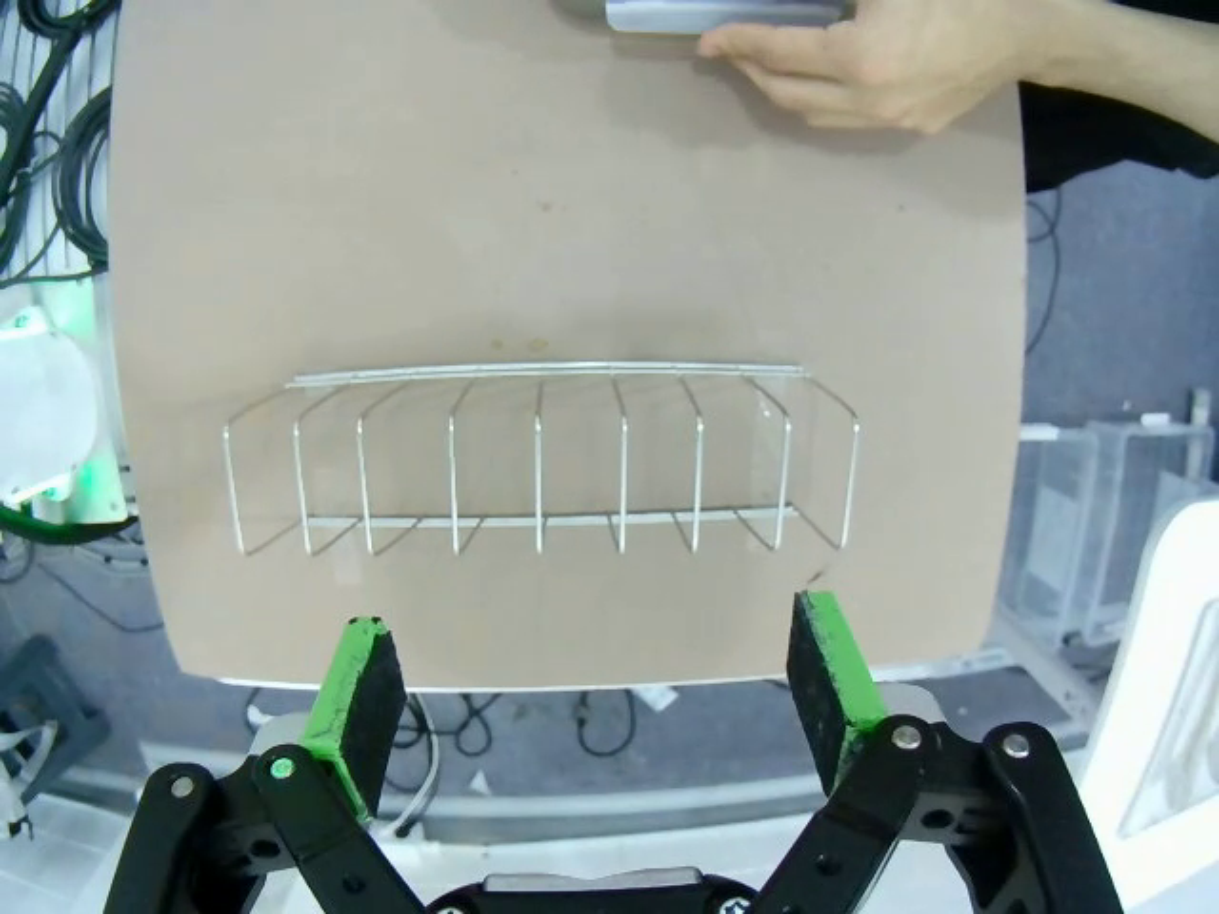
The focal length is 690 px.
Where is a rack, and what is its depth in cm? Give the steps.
Location: (595, 395)
Endpoints: (541, 362), (542, 552)
Span in the image = sqrt((542 - 541)**2 + (552 - 362)**2) = 190 px
True span ~ 11.3 cm
Depth = focal length * true span / span in the image = 690 * 11.3 / 190 = 41.0 cm
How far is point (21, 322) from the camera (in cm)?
46.4
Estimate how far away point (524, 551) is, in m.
0.41
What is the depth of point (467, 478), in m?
0.40
